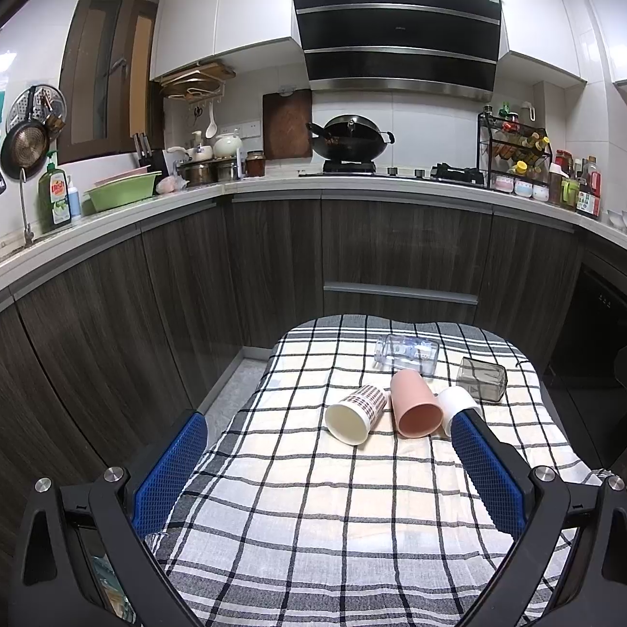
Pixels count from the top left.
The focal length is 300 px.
### What is the true length of the patterned paper cup at pixel column 357, row 418, not its size in pixels? Answer in inches. Return JSON.
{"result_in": 4.0}

### In terms of depth, which comes first from the camera: the cloth or the white cup at pixel column 456, row 403? Return JSON.
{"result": "cloth"}

### Camera-to-pink cup at pixel column 415, row 404 range? Answer in inches. Return JSON.
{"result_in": 15.9}

